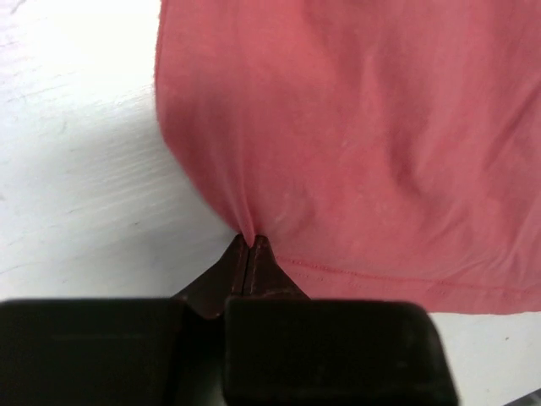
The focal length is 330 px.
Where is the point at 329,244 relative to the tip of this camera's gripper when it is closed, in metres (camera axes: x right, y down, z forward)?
(0.036, 0.001, 0.005)

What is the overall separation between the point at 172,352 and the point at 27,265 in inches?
4.79

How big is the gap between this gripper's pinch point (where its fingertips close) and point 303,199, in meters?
0.030

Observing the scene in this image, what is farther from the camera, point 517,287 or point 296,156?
point 517,287

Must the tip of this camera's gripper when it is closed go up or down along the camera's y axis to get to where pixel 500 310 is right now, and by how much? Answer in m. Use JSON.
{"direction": "down", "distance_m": 0.049}

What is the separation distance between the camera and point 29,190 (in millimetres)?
121

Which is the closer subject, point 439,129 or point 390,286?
point 439,129

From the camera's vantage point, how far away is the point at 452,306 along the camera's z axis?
0.644 ft

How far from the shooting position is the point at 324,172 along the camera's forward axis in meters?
0.144

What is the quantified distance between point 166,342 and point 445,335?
0.220 meters

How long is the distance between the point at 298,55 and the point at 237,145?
4.1 cm

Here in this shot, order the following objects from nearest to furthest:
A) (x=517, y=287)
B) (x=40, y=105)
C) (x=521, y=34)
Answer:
1. (x=40, y=105)
2. (x=521, y=34)
3. (x=517, y=287)

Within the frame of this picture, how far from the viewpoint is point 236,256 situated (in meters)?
0.113

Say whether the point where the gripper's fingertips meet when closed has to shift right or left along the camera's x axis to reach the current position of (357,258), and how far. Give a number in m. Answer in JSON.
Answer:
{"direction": "right", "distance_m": 0.051}

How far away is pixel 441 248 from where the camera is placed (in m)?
0.173

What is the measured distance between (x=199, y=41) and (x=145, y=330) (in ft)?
0.361

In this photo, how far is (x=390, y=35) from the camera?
0.130 meters

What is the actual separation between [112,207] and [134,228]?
12mm

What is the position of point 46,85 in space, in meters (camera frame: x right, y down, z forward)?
(-0.075, -0.042, 0.113)

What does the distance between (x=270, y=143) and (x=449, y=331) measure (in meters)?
0.170

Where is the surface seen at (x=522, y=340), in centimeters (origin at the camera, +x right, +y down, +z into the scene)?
(18.0, 9.3, 22.8)

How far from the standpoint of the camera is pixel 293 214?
0.145m

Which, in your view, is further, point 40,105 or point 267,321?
point 40,105

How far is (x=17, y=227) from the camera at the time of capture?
12.4cm

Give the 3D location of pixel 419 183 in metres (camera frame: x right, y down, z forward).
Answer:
(0.074, -0.011, 0.157)

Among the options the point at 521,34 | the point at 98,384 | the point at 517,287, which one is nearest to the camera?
the point at 98,384

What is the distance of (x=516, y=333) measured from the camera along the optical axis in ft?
0.734
